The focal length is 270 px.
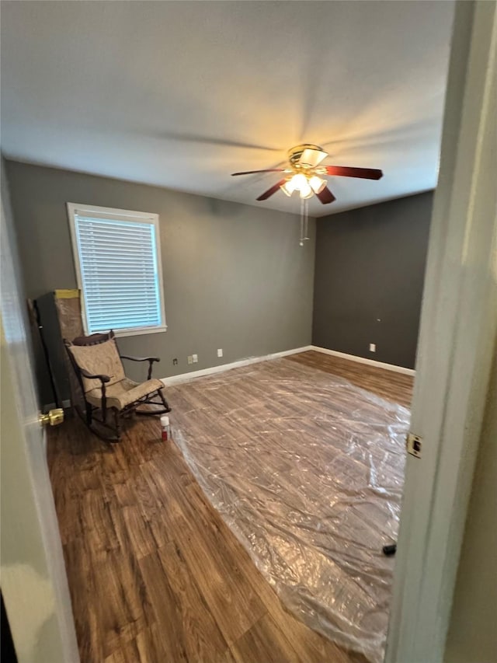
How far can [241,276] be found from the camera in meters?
4.28

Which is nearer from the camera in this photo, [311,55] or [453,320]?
[453,320]

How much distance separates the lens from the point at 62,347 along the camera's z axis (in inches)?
116

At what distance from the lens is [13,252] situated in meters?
2.09

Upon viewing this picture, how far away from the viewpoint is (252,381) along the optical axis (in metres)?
3.81

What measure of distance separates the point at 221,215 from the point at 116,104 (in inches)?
87.0

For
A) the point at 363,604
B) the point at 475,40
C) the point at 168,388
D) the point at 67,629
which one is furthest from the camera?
the point at 168,388

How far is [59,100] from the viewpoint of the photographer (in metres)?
1.71

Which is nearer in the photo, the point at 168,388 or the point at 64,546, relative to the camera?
the point at 64,546

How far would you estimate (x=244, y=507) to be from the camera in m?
1.71

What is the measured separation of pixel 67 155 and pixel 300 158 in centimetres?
210

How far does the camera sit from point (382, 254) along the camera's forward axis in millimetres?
4246

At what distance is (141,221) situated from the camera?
3316 mm

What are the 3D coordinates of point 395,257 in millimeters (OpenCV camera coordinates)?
(2233, -1119, 4102)

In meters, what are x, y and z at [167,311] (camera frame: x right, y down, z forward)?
(-1.10, -0.27, 3.67)

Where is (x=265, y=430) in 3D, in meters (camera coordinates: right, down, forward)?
(0.16, 0.95, 2.60)

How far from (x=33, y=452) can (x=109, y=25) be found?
70.1 inches

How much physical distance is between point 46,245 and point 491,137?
349 cm

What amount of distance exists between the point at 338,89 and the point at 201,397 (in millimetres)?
3026

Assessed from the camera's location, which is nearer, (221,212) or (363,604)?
(363,604)

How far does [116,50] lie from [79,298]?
84.1 inches

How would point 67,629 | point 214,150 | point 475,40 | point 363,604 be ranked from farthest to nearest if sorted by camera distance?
point 214,150 → point 363,604 → point 67,629 → point 475,40

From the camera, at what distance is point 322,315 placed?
522 cm
